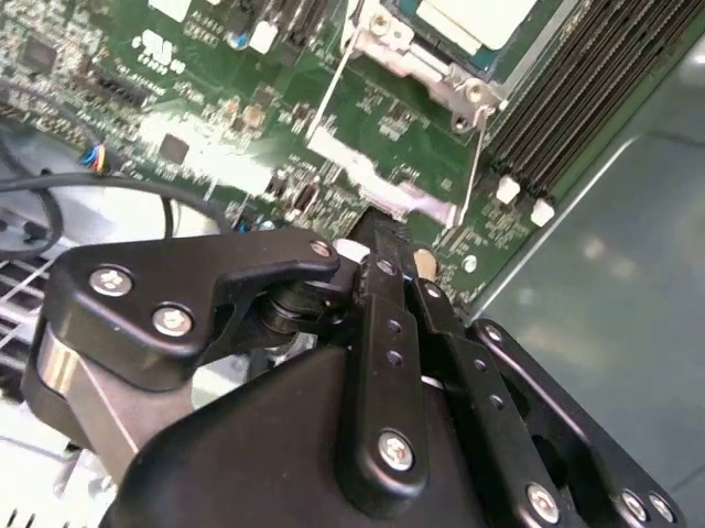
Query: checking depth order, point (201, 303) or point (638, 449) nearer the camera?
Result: point (201, 303)
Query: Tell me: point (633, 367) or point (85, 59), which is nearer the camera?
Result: point (633, 367)
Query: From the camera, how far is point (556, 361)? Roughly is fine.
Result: 17 centimeters
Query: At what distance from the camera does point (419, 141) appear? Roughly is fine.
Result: 19 centimeters
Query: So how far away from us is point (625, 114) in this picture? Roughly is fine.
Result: 19 centimeters
